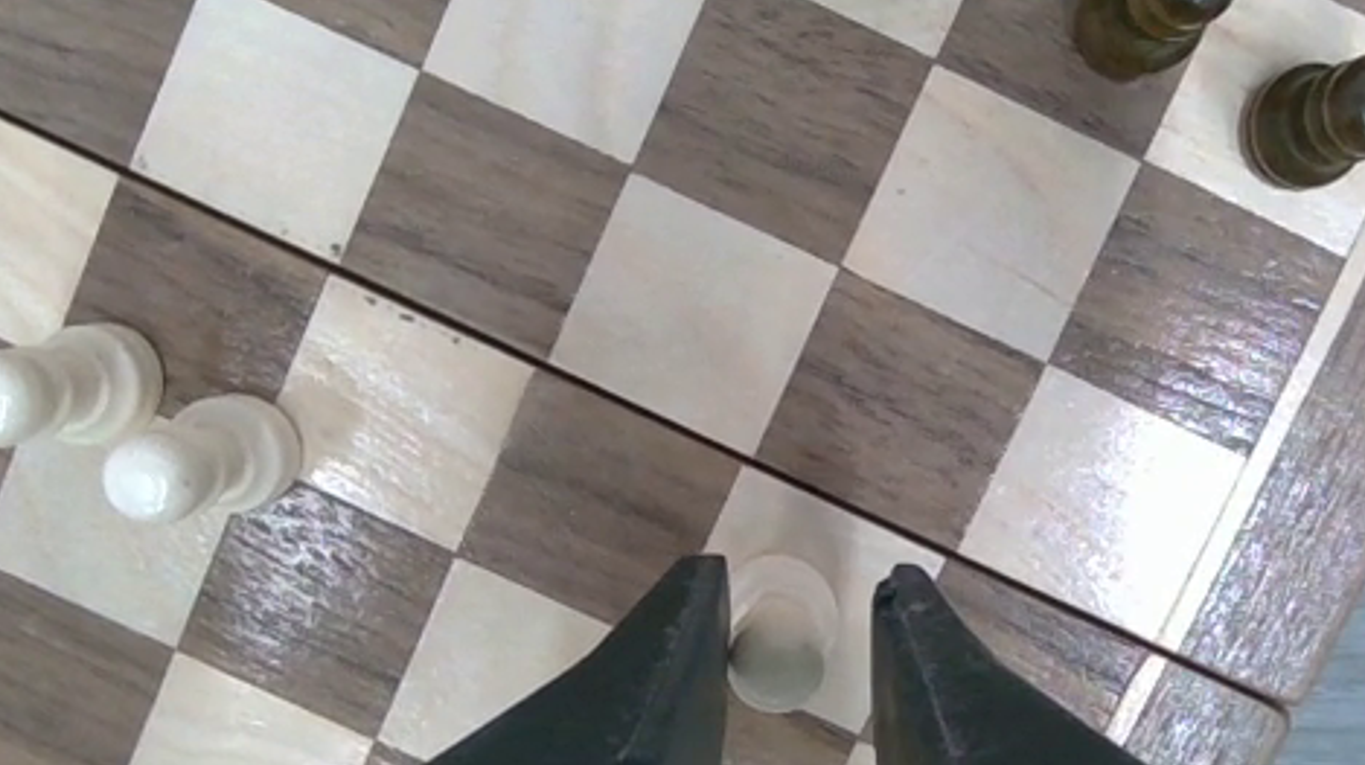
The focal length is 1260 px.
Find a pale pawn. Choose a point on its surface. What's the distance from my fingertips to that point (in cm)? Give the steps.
Where the fingertips would meet: pixel (791, 590), depth ≈ 14.9 cm
Pale pawn: pixel (74, 391), depth ≈ 15.3 cm
Forward = object depth − fingertip depth = 15.3 − 14.9 = 0.4 cm
Right of the fingertips ≈ -8.8 cm
Down from the fingertips ≈ -2.4 cm
Total distance = √(forward² + right² + down²) = √(0.4² + (-8.8)² + (-2.4)²) = 9.1 cm
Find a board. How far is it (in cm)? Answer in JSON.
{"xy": [245, 30], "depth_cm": 16.5}
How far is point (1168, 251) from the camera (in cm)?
16.9
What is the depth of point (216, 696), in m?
0.177
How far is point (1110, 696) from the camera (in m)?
0.175
